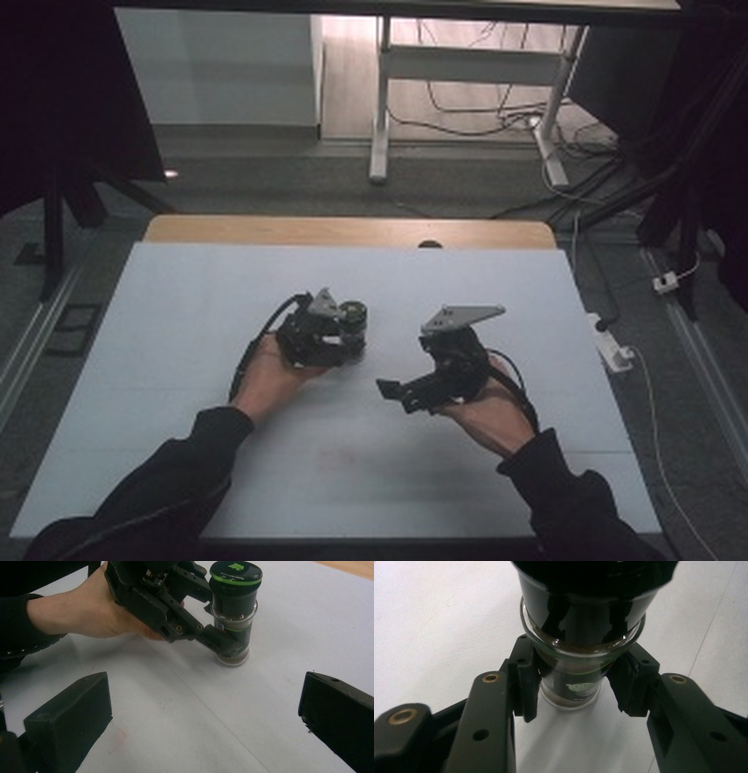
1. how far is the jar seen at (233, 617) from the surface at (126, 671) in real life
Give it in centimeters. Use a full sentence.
The jar seen at (233, 617) lies at a distance from the surface at (126, 671) of about 15.3 centimeters.
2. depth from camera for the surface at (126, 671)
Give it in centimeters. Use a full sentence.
The camera is separated from the surface at (126, 671) by 24.9 centimeters.
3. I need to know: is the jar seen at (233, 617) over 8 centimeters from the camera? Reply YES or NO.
YES
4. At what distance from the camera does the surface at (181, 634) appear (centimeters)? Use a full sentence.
The image puts the surface at (181, 634) at a depth of 16.6 centimeters.
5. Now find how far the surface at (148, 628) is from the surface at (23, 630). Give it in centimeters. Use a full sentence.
The distance from the surface at (23, 630) to the surface at (148, 628) is 13.3 centimeters.
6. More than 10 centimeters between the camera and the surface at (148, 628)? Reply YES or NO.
YES
